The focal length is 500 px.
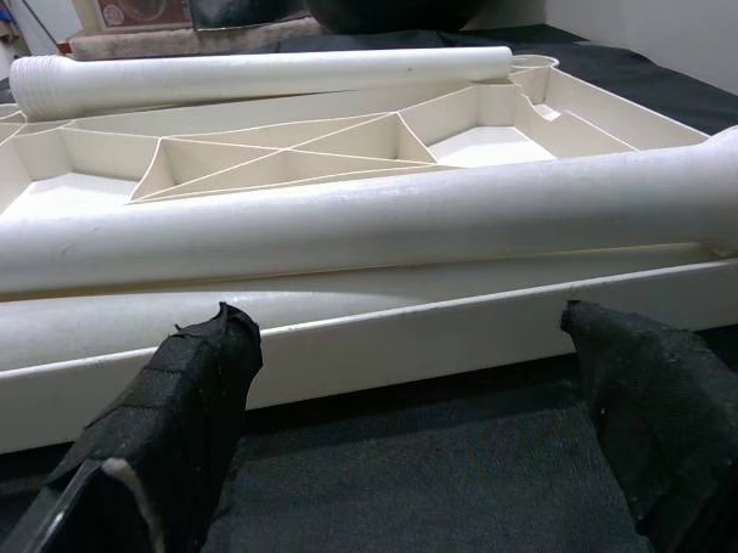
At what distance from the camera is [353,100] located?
1.258 ft

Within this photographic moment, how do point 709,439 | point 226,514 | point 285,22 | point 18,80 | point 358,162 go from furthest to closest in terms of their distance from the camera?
1. point 285,22
2. point 18,80
3. point 358,162
4. point 226,514
5. point 709,439

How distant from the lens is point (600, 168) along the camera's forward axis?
0.160 m

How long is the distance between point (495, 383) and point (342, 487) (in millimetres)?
64

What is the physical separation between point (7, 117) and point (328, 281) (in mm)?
354

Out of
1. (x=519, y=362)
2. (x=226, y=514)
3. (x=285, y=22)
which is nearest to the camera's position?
(x=226, y=514)

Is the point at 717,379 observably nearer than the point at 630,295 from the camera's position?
Yes

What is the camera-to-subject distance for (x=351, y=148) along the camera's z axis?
32.0 cm

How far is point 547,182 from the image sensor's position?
159mm

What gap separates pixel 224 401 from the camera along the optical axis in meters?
0.084

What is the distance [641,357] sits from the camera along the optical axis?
76 mm

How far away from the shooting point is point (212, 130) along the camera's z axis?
377 mm

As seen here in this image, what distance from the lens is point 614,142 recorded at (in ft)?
0.971

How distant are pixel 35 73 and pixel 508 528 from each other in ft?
1.380

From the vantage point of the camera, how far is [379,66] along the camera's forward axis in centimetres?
38.2

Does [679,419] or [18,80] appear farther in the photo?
[18,80]

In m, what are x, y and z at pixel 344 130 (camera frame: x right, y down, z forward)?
(-0.015, -0.094, 0.319)

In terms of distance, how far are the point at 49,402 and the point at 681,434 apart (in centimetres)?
15.3

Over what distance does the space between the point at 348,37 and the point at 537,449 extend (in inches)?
29.12

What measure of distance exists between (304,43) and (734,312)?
0.704 metres

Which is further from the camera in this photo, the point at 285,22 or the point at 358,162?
the point at 285,22

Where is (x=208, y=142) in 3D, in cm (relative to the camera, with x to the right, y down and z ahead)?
(-10.1, -8.5, 31.6)

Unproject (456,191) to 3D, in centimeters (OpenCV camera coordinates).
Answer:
(2.9, -2.8, 16.0)
